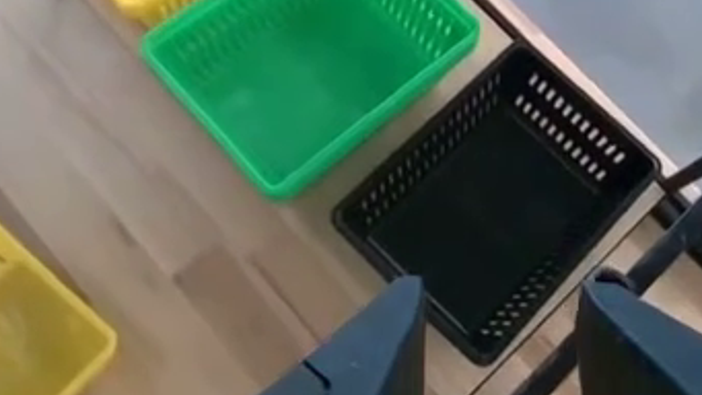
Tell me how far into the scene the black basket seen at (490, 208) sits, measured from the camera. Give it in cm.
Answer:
I'd say 41 cm.
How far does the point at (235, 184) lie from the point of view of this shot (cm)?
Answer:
It's about 47 cm away.
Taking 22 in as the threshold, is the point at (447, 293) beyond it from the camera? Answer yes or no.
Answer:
No
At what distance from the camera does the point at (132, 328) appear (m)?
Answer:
The depth is 0.44 m.
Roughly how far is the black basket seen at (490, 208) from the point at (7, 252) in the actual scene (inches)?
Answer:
I'd say 12 in.
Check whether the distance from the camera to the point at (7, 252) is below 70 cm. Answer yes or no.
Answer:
Yes
